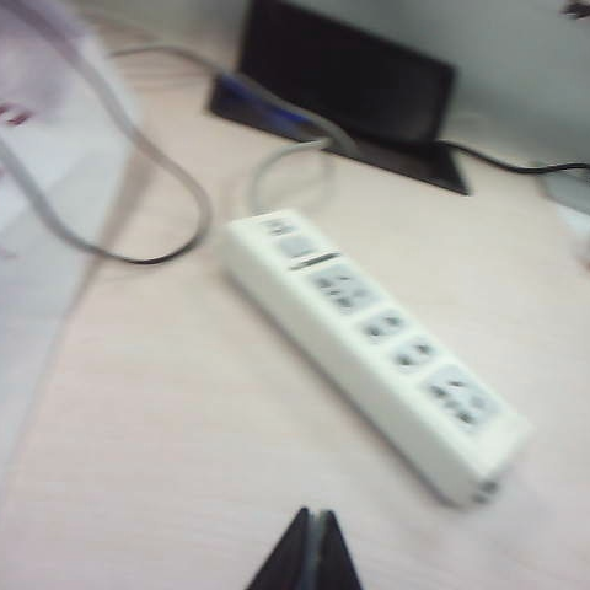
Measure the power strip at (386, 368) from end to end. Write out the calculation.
Real span ≈ 19.7 cm
Edge pixels: (229, 223), (500, 473)
Span in the image = sqrt((500 - 229)^2 + (473 - 223)^2) = 369 px
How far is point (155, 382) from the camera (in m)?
0.261
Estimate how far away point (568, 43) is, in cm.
61.6
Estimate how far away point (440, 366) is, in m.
0.290
